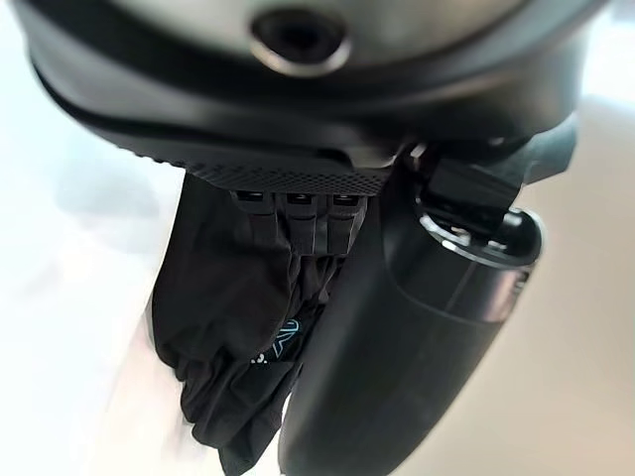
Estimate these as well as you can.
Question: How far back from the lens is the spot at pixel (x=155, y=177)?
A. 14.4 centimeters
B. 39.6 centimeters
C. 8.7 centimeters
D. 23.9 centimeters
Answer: A

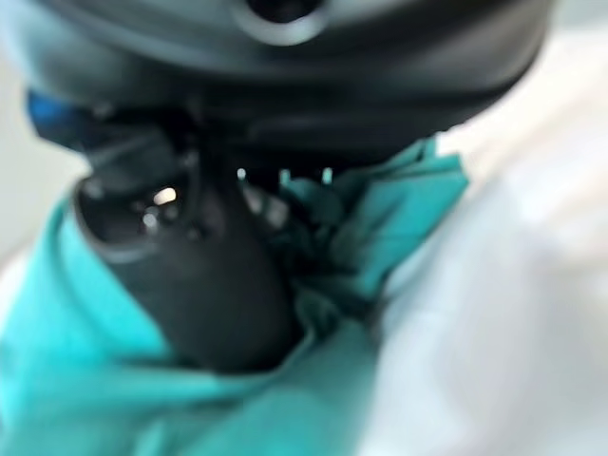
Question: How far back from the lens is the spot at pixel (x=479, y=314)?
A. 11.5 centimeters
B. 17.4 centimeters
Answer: A

